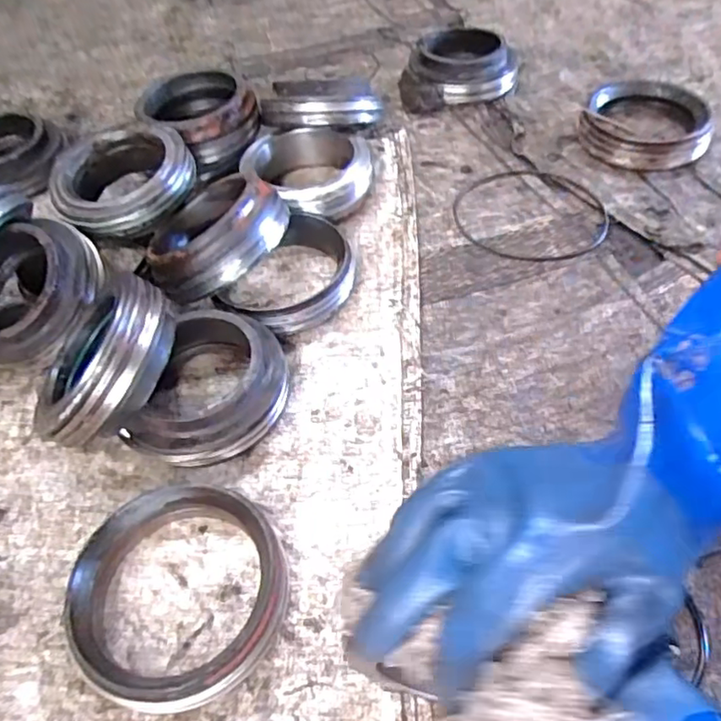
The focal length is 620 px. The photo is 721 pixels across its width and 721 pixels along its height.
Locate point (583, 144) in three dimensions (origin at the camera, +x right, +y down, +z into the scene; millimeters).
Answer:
(279, -270, 774)

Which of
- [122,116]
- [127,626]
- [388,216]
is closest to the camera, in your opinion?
[127,626]

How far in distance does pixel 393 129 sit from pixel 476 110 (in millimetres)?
122

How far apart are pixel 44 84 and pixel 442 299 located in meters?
0.808

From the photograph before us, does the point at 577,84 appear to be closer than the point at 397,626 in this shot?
No

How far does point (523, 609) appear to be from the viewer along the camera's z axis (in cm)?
25.1

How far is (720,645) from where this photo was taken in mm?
421

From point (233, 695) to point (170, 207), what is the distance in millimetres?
477

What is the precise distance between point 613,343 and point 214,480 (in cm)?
38.7

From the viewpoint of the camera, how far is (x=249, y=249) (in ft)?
1.992

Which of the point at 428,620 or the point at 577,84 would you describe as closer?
the point at 428,620

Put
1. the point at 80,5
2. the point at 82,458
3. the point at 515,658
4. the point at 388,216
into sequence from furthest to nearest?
the point at 80,5 > the point at 388,216 > the point at 82,458 > the point at 515,658

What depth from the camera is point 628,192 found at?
0.715m

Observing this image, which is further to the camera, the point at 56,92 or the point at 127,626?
the point at 56,92

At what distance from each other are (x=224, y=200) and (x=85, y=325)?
20.8cm

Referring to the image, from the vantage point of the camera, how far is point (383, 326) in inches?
24.34

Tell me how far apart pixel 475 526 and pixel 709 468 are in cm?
10.6

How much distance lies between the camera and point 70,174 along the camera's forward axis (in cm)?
70.0

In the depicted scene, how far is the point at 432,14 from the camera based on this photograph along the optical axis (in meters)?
1.055

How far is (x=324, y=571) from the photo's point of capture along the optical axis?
0.475m

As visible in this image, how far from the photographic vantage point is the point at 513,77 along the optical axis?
2.816 ft

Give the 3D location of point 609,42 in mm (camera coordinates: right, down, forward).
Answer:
(380, -484, 942)

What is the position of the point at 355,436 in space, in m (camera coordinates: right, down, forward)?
(-0.005, 0.067, 0.545)
